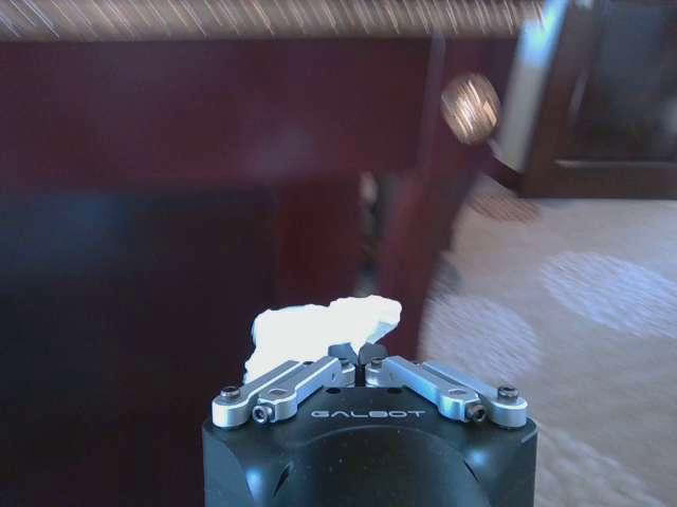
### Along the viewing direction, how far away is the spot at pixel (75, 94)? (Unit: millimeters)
261 mm

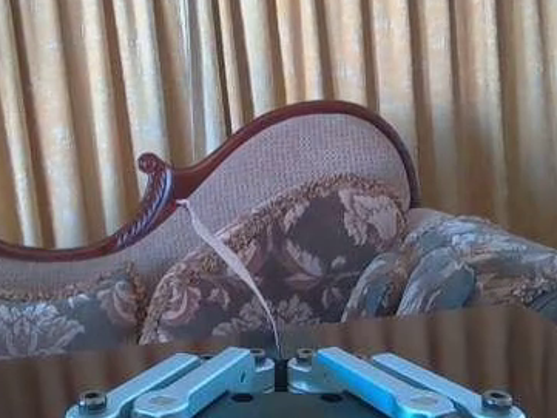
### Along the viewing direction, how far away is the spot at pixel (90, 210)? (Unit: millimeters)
2332 mm

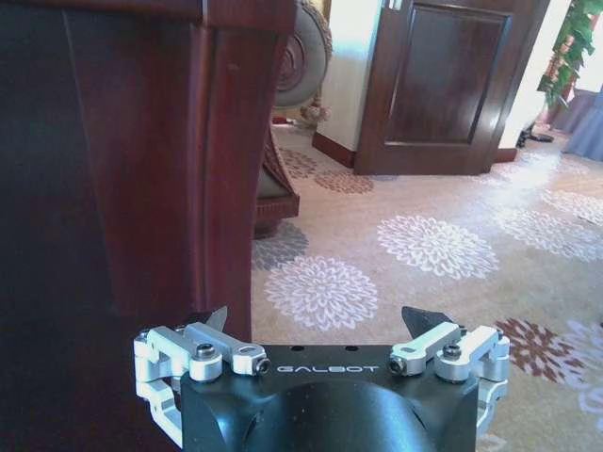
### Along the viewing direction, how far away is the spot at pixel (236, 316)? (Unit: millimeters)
470 mm

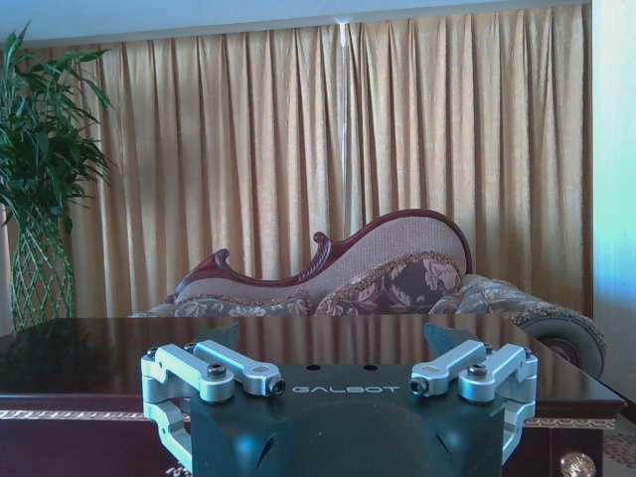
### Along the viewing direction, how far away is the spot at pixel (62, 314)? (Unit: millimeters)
2216 mm

